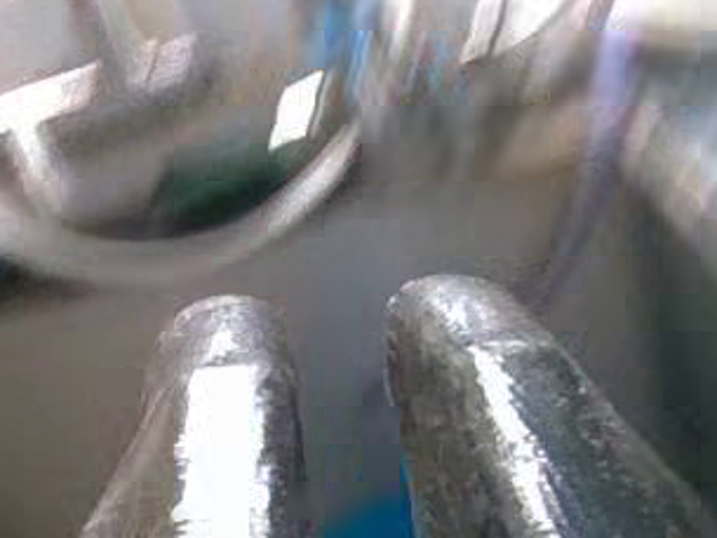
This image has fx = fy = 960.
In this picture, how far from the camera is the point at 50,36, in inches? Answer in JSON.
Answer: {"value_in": 17.9}
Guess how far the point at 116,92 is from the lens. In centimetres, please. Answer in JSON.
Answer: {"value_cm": 41.8}
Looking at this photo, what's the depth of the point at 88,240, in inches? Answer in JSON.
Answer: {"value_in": 16.6}
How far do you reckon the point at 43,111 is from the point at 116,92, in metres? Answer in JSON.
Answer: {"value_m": 0.035}
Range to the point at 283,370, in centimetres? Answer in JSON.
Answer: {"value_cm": 7.9}
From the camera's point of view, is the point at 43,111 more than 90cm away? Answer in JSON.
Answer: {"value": false}
